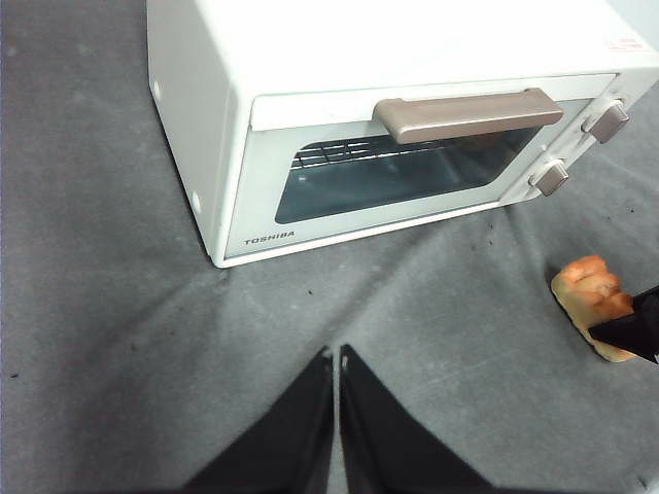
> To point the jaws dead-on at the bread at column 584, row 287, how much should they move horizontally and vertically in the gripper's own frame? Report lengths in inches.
right: 9.6 in, then down: 5.0 in
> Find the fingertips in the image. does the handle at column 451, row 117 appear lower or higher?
higher
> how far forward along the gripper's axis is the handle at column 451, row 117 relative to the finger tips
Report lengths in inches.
6.6 in
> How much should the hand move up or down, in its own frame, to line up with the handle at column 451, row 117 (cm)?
up: 4.7 cm
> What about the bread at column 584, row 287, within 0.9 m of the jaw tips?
yep
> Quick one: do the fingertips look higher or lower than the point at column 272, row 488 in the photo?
higher
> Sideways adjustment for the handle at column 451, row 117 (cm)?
right: 6.7 cm
